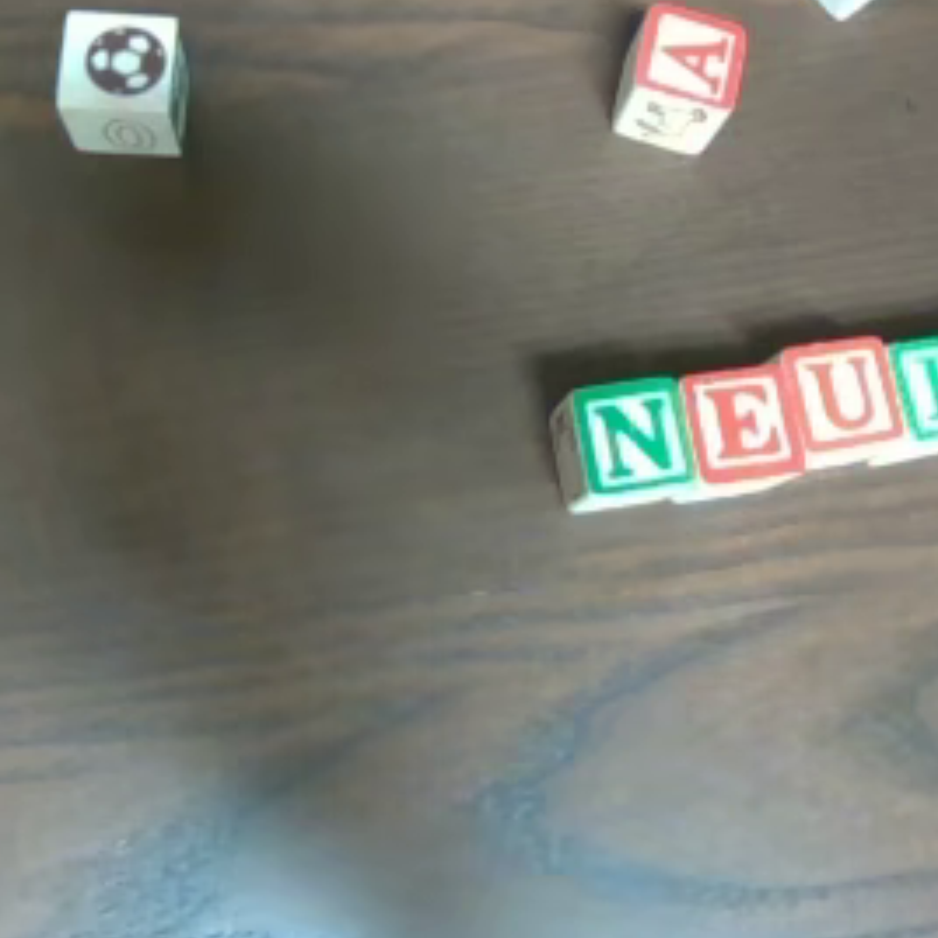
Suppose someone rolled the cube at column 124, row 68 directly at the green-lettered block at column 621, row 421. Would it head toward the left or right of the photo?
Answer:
Right.
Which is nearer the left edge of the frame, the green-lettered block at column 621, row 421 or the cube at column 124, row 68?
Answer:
The cube.
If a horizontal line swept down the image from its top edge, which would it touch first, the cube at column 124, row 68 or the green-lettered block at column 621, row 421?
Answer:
The cube.
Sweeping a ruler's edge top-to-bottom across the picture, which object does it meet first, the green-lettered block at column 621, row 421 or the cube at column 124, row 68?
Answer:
The cube.
